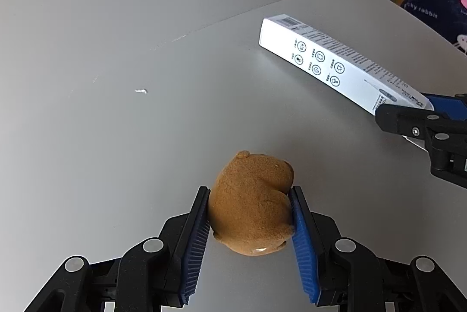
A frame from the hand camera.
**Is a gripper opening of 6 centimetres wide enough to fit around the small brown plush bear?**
Yes.

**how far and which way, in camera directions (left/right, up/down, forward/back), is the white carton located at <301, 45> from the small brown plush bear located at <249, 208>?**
3.9 centimetres right, then 9.6 centimetres up, then 9.5 centimetres forward.

